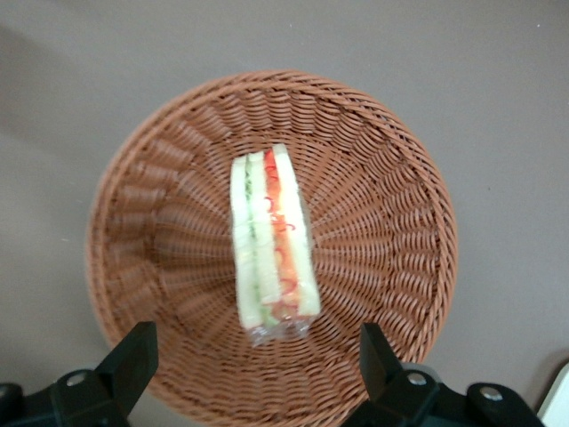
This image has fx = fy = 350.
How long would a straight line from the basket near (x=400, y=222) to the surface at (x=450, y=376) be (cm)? 17.1
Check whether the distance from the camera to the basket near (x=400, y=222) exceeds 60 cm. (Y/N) N
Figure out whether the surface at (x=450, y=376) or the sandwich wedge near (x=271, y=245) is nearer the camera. sandwich wedge near (x=271, y=245)
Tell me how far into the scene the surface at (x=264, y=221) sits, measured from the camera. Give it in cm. 22.8
